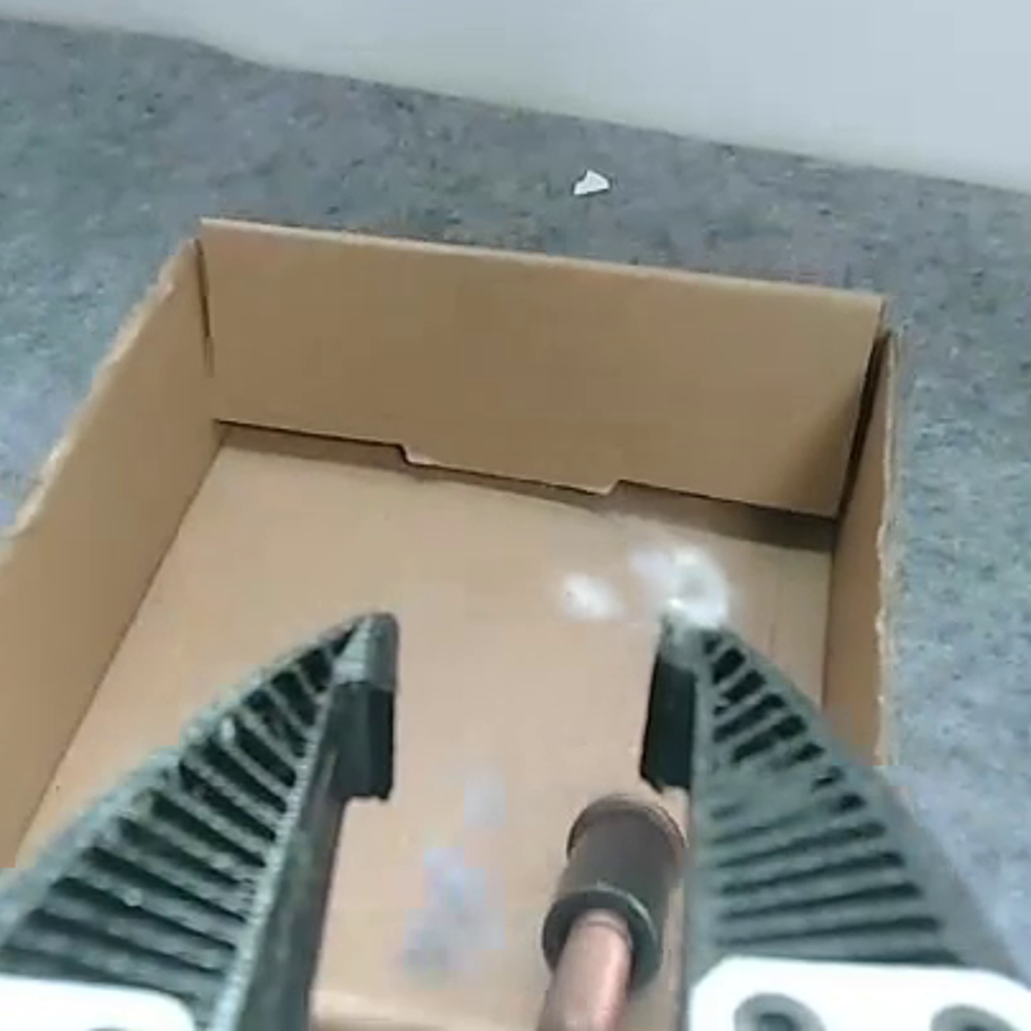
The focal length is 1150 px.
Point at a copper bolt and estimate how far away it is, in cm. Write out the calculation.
Position in the image: (598, 942)
Opposite edges: (557, 965), (628, 986)
Apparent size = sqrt((628 - 557)^2 + (986 - 965)^2) = 74 px
Physical size ≈ 1.0 cm
Distance from the camera = focal length * physical size / apparent size = 1150 * 1.0 / 74 = 15.5 cm
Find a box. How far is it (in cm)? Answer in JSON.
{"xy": [468, 442], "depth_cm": 26.6}
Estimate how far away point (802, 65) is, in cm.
33.5
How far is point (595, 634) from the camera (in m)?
0.24
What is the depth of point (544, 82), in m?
0.37
